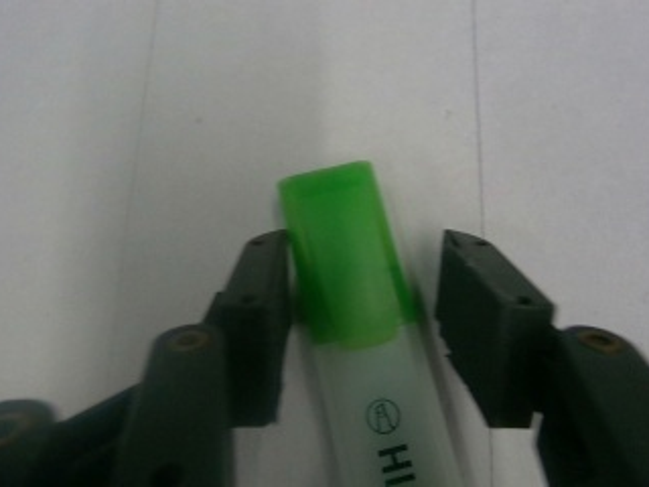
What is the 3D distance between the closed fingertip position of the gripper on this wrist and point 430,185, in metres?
0.028

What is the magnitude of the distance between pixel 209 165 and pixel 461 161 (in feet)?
0.217

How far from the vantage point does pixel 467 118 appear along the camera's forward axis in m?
0.118

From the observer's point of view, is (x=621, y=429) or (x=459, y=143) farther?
(x=459, y=143)

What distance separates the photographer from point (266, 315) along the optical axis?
0.067 metres

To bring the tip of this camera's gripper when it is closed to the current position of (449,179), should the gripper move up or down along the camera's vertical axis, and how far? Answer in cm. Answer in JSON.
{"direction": "up", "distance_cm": 2.3}

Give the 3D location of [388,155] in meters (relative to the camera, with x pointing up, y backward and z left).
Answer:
(0.023, -0.117, -0.017)

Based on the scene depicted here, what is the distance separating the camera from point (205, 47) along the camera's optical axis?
0.401 ft

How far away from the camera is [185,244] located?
0.111m

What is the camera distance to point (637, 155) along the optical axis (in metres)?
0.116

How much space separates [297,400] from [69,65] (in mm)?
108

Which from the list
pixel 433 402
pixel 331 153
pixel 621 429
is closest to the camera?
pixel 621 429

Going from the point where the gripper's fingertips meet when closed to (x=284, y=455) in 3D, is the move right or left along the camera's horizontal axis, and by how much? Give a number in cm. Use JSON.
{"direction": "left", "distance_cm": 1.8}

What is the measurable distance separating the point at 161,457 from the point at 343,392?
51 mm

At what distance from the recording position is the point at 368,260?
3.76 inches

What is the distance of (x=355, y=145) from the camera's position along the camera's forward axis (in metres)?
0.117

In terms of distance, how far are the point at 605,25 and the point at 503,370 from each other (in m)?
0.112

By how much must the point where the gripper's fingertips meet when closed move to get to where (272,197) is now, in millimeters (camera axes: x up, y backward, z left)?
(18, -2, 22)

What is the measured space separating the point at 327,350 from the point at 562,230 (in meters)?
0.068

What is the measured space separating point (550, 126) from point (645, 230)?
36 millimetres

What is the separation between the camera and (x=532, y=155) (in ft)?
0.381

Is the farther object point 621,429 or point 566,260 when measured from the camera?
point 566,260

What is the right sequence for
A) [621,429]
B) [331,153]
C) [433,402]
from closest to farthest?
1. [621,429]
2. [433,402]
3. [331,153]

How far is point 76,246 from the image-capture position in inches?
4.36

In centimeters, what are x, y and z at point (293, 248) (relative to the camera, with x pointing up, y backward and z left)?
(-0.1, -10.0, 0.7)

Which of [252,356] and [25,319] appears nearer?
[252,356]

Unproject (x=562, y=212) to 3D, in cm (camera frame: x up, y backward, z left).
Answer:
(0.8, -11.3, -6.1)
